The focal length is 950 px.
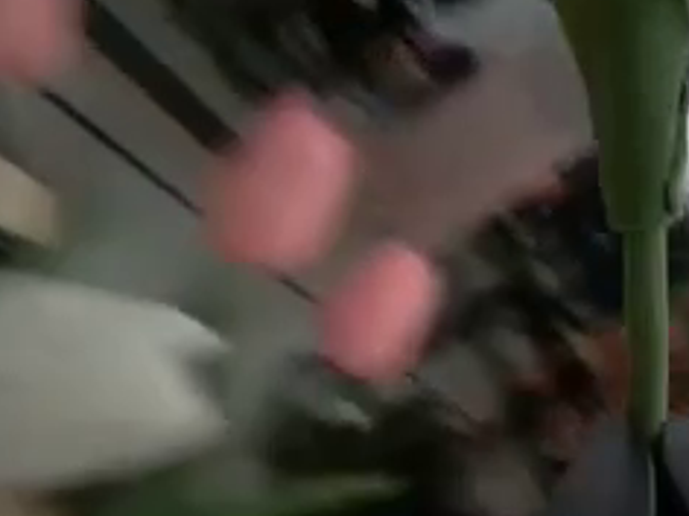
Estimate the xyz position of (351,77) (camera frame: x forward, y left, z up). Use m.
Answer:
(4.914, -0.059, 0.903)

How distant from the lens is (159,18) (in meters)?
4.255

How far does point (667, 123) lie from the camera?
0.326ft

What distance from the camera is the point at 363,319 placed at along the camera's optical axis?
1.041ft

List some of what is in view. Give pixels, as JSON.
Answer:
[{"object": "thin green stem", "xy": [643, 365]}]

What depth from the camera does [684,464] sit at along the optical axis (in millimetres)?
84

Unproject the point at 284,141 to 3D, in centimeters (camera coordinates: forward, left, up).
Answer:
(27.3, 1.5, 3.2)

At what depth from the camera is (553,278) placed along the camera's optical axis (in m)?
3.066

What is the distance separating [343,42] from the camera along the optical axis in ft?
15.996

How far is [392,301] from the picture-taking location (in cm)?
31.8

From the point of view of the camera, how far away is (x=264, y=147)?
278 mm
